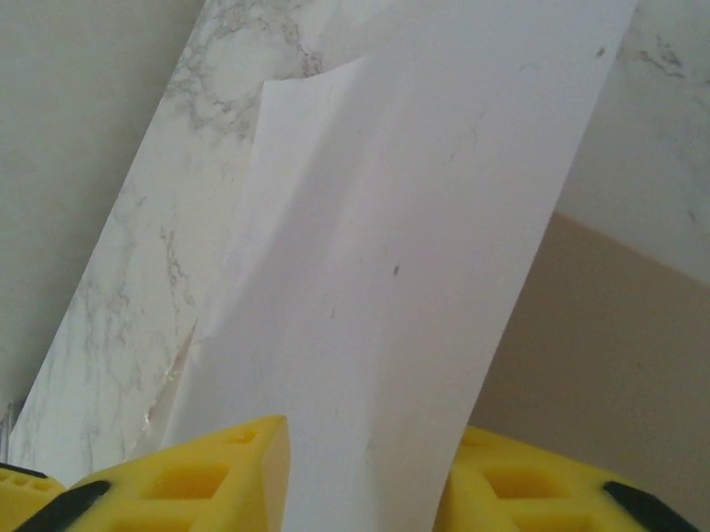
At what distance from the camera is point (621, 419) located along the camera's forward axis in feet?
0.329

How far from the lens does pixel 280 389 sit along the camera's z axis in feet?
0.617

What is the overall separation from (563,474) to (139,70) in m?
0.498

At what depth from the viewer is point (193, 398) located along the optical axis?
238mm

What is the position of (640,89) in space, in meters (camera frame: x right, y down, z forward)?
(0.076, -0.048, 0.115)

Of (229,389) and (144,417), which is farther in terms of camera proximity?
(144,417)

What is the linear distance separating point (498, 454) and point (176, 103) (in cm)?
39.3

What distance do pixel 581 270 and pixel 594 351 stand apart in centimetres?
2.1

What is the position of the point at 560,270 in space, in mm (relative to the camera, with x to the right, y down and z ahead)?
(56, 0, 118)

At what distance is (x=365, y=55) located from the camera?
20.2cm

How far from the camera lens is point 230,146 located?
282mm

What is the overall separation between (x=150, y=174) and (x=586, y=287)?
371 millimetres

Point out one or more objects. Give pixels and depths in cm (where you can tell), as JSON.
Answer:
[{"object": "tan folder", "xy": [599, 367], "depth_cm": 10.6}, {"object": "files", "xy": [422, 245]}]

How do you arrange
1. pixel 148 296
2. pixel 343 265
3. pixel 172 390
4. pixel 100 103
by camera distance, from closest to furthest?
pixel 343 265 → pixel 172 390 → pixel 148 296 → pixel 100 103

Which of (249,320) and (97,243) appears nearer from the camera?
(249,320)

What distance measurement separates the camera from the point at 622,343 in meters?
0.104

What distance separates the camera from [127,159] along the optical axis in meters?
0.463

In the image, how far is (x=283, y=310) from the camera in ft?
0.657
